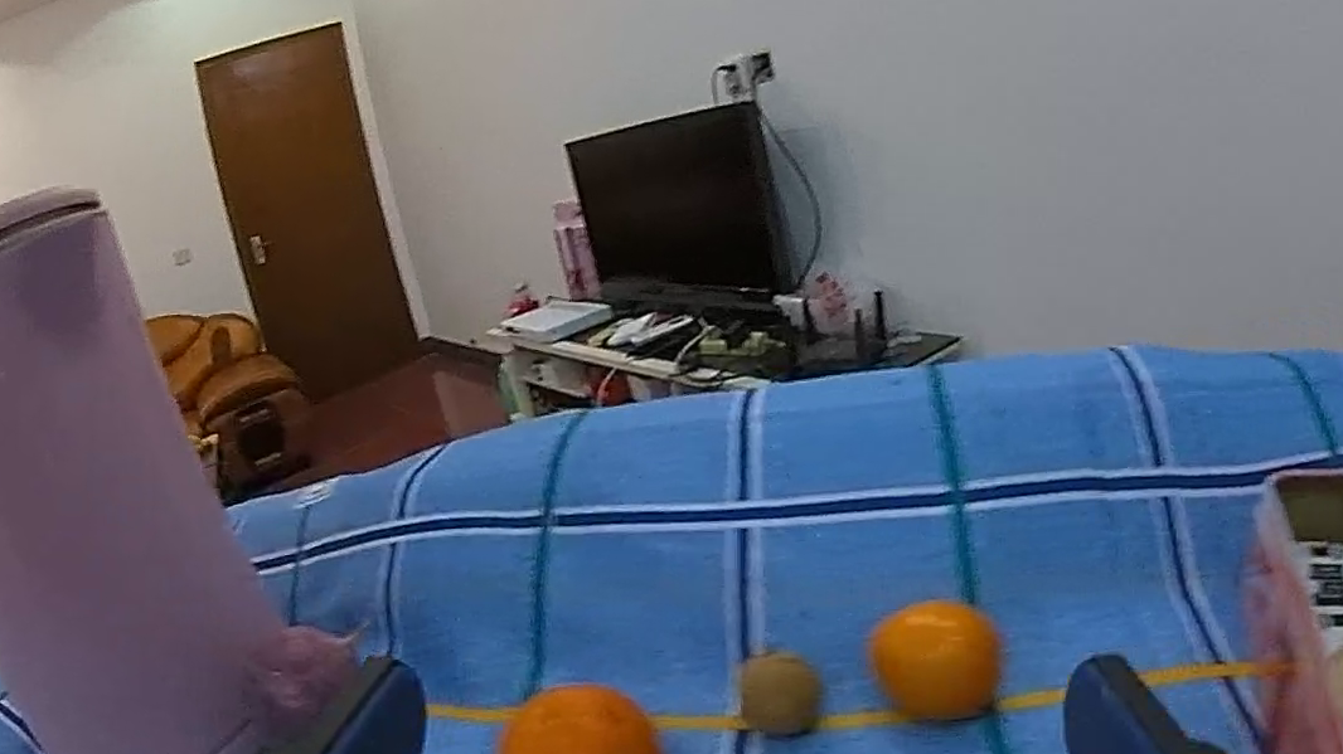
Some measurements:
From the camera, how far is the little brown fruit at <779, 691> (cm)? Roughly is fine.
Maybe 22 cm.
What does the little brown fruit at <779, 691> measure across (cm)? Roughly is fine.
I'd say 3 cm.
